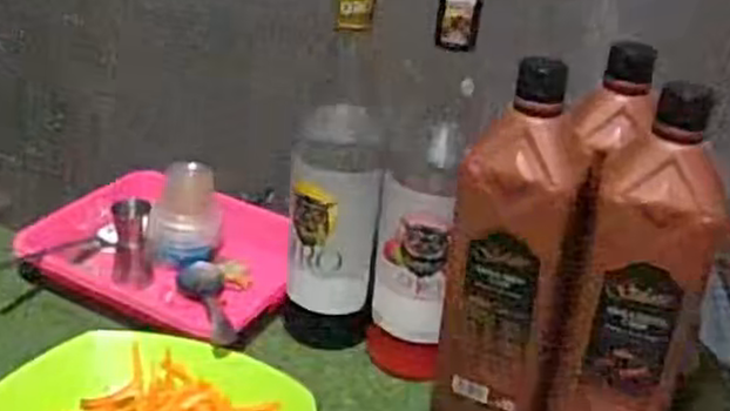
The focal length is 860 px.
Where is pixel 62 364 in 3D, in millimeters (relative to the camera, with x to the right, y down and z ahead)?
(-207, 108, 589)

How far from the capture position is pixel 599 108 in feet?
1.891

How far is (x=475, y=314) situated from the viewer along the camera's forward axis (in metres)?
0.556

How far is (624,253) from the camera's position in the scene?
510 mm

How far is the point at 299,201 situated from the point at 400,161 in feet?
0.264

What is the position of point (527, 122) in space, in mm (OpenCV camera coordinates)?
(97, -50, 513)

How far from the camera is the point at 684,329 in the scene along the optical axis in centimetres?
52.8

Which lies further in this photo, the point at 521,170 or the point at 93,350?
the point at 93,350

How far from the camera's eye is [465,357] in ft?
1.900

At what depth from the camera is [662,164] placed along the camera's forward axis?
1.617ft

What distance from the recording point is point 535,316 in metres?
0.542

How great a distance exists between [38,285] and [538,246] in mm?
422

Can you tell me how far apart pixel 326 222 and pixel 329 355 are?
11.7 centimetres

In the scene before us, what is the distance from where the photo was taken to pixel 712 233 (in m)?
0.496

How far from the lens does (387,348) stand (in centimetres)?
65.7

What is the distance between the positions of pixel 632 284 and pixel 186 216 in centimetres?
39.3

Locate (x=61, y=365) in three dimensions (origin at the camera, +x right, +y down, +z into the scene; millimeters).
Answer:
(-207, 109, 589)

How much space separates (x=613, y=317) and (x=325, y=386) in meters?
0.225

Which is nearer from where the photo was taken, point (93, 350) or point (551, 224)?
point (551, 224)

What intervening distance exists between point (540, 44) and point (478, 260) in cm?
128.3

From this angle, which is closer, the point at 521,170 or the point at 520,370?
the point at 521,170
